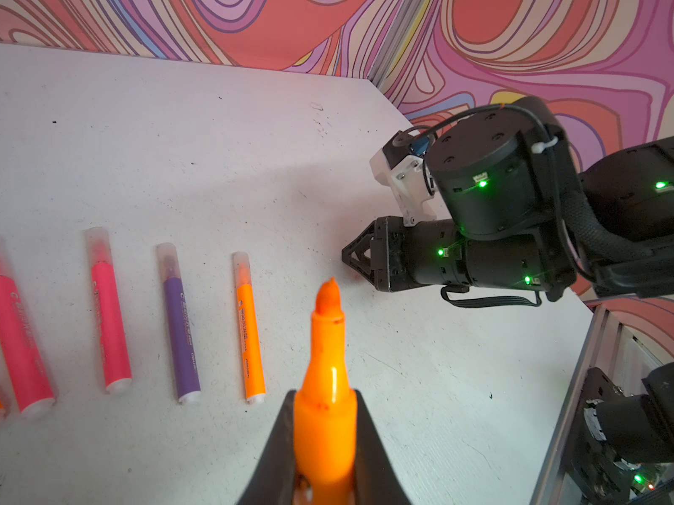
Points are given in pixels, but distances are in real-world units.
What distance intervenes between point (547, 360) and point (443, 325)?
17.6 cm

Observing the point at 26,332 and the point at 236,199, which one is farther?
the point at 236,199

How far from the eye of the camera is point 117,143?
0.306 metres

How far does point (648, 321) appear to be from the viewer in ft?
1.840

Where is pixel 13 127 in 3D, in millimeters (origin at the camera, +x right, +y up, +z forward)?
(-324, 117, 260)

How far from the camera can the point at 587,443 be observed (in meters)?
0.352

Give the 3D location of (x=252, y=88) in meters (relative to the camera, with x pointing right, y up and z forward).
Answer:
(-0.154, 0.279, 0.499)

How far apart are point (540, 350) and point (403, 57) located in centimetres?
71.3

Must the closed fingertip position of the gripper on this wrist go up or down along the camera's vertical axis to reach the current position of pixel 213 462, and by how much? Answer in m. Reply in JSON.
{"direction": "down", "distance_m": 0.090}

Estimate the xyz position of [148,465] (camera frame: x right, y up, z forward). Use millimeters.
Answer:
(-124, -131, 180)

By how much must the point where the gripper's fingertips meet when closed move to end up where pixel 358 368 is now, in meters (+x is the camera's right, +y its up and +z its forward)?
(0.027, -0.059, 0.190)

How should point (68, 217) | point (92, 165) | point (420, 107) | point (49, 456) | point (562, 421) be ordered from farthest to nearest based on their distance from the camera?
point (420, 107) > point (562, 421) > point (92, 165) > point (68, 217) > point (49, 456)

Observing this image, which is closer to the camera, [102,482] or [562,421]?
[102,482]

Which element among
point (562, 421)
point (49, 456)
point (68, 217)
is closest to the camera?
point (49, 456)

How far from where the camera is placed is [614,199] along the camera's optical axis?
0.176 m

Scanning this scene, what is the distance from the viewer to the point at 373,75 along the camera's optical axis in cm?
81.6

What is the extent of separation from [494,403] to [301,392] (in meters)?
0.350

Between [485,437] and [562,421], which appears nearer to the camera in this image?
[485,437]

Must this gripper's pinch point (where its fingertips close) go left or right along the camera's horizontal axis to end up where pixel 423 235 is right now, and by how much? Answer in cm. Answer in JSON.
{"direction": "right", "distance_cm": 8.4}

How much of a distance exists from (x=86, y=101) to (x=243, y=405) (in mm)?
377

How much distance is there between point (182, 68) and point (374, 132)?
0.368 metres

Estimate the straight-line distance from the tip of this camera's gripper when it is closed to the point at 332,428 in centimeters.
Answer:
3.5

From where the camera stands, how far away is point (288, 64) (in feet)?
2.036

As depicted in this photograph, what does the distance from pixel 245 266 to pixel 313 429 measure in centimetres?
23.8

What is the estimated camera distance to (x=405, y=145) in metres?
0.284

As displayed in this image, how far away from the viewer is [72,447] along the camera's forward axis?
168mm

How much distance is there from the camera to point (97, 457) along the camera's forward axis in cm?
17.1
